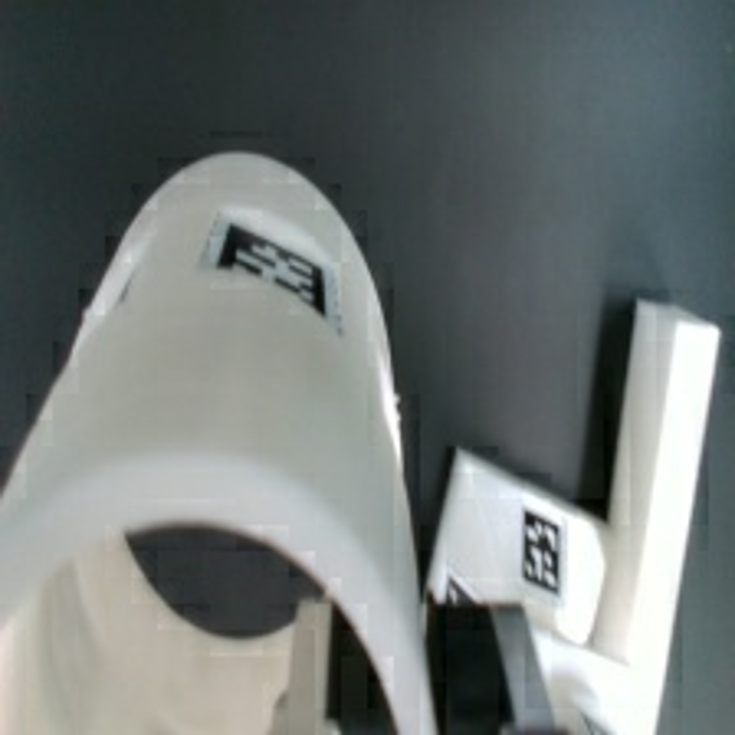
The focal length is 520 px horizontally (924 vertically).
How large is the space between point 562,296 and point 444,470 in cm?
7.5

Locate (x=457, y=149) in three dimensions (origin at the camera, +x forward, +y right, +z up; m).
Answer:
(0.237, 0.039, 0.055)

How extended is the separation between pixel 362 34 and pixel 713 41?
6.58 inches

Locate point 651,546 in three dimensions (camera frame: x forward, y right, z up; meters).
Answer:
(0.242, 0.129, -0.048)

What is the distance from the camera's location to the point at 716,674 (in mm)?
295

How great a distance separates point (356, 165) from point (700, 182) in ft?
0.554

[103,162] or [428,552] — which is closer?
[103,162]

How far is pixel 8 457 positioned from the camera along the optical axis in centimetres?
23.0

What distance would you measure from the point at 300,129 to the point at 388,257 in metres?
0.051

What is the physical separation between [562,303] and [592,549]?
70 mm

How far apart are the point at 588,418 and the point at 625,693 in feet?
0.261

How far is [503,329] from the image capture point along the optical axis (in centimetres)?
25.2

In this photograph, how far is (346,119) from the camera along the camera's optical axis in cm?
23.0

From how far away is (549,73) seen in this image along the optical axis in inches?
9.37

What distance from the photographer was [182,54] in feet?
0.715

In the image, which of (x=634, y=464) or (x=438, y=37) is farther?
(x=634, y=464)

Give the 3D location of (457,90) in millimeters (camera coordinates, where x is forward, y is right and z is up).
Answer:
(234, 38, 69)

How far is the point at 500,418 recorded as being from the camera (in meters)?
0.258

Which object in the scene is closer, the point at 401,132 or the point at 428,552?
the point at 401,132

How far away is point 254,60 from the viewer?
0.222 m

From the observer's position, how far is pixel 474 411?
0.256 m
